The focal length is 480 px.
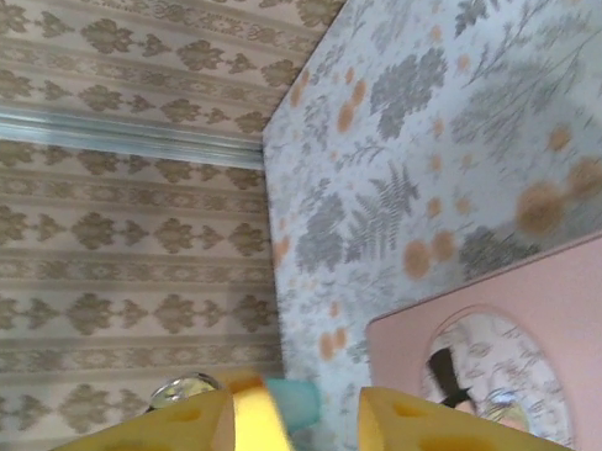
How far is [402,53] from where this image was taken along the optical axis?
0.533 metres

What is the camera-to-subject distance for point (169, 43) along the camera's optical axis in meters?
0.708

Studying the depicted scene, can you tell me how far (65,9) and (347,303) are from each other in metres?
0.534

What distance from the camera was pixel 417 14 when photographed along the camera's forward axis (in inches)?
20.17

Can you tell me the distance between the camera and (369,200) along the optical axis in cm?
57.3

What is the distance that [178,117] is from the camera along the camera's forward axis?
2.860 ft

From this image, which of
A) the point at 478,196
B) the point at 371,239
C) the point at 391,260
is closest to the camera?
the point at 478,196

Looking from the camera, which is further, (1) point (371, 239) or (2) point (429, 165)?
(1) point (371, 239)

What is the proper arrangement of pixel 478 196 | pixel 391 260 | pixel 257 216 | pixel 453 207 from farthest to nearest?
pixel 257 216 → pixel 391 260 → pixel 453 207 → pixel 478 196

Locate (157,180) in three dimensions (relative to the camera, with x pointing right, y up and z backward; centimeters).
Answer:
(-26.6, 8.3, -88.6)

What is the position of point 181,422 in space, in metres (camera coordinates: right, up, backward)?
(-0.019, -0.031, -0.076)

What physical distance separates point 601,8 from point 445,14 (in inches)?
6.54

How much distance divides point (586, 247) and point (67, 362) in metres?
0.708

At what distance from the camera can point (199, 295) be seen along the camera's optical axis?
835mm

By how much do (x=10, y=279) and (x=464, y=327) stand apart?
68.6cm

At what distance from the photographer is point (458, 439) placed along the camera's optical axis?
7.1 cm

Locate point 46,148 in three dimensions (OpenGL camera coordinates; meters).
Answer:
(-0.440, 0.133, -0.819)

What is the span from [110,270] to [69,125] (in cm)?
26.8

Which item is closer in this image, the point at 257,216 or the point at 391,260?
the point at 391,260

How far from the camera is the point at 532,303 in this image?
0.867 ft

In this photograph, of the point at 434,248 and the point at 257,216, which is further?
the point at 257,216

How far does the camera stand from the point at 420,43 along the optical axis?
0.505m

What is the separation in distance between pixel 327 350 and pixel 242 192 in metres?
0.417
